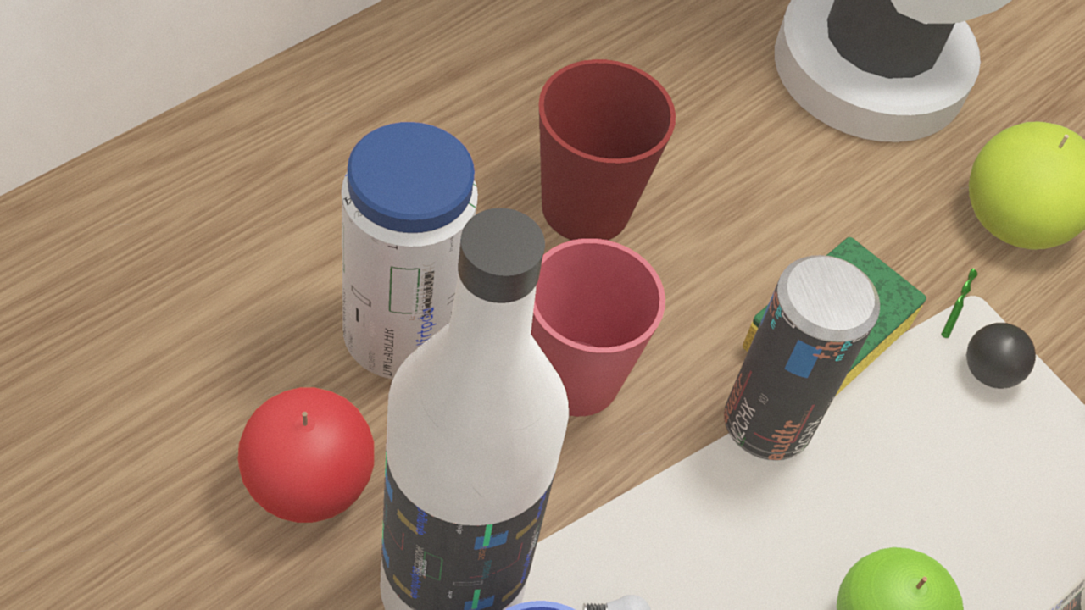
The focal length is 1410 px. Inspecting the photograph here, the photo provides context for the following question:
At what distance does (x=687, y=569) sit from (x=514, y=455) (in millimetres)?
232

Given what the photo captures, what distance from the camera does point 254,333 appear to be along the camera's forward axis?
2.689 ft

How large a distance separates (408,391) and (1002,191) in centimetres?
46.7

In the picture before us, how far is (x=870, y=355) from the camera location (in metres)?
0.832

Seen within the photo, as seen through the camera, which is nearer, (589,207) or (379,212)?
(379,212)

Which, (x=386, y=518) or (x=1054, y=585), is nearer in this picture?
(x=386, y=518)

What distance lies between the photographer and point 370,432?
0.742 metres

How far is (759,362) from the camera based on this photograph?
74.9 centimetres

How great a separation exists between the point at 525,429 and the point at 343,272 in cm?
23.2

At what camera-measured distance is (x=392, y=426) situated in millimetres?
582

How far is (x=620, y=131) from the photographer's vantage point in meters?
0.879

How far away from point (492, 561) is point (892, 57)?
1.570 ft

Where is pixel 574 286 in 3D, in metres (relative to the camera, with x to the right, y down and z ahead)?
(0.018, -0.010, 0.800)

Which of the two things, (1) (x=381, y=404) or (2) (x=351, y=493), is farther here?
(1) (x=381, y=404)

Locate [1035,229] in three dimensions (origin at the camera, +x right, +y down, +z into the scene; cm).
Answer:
(30.6, -4.7, 87.6)

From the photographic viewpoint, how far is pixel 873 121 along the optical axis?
942 mm

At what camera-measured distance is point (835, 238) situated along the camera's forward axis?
0.909m
